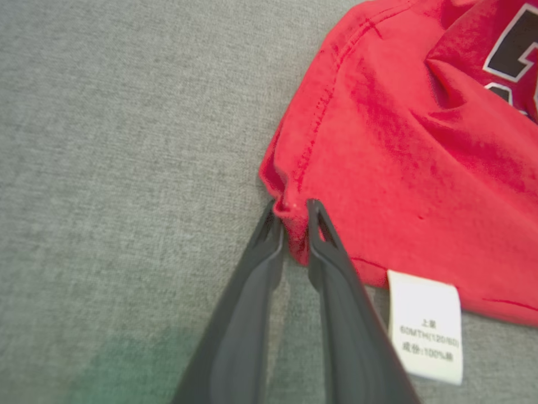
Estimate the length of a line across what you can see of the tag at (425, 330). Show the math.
Real size ≈ 3.3 cm
Endpoints: (424, 278), (426, 378)
Size in the image = √((426 − 424)² + (378 − 278)²) = 100 px
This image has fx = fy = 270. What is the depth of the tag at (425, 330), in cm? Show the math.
Depth = focal length × real size ÷ size in the image = 270 × 3.3 ÷ 100 = 8.9 cm
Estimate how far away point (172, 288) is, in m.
0.084
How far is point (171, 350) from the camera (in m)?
0.078
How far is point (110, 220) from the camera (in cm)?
8.8
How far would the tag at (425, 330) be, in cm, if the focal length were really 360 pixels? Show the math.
Depth = focal length × real size ÷ size in the image = 360 × 3.3 ÷ 100 = 11.9 cm
